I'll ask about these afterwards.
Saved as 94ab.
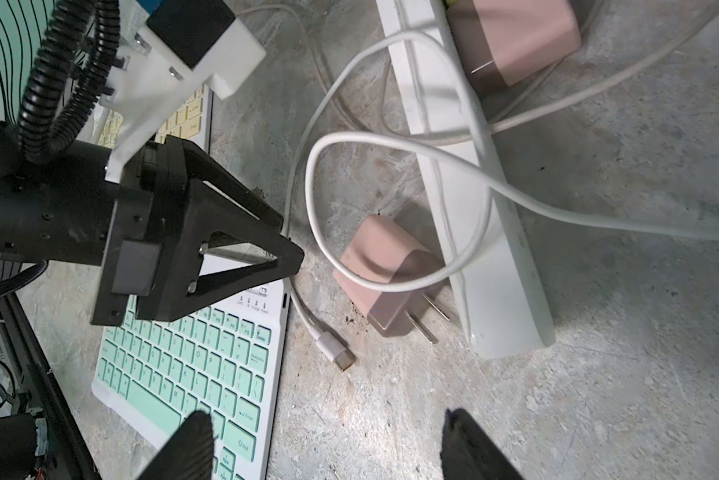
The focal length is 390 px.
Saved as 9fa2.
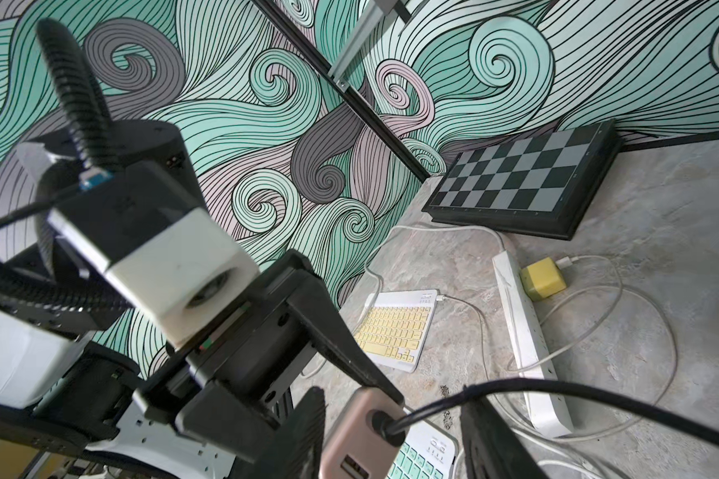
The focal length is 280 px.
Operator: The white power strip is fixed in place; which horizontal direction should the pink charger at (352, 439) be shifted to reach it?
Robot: Right
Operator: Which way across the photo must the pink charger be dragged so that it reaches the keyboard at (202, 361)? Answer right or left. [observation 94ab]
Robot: Left
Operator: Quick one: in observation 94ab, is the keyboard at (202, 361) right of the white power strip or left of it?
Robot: Left
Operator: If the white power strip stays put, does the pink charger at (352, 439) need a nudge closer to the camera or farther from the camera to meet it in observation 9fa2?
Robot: Farther
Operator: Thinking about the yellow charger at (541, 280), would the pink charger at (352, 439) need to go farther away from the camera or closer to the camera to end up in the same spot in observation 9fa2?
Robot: Farther
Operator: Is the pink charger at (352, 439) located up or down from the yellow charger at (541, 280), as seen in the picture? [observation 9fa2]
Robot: Down
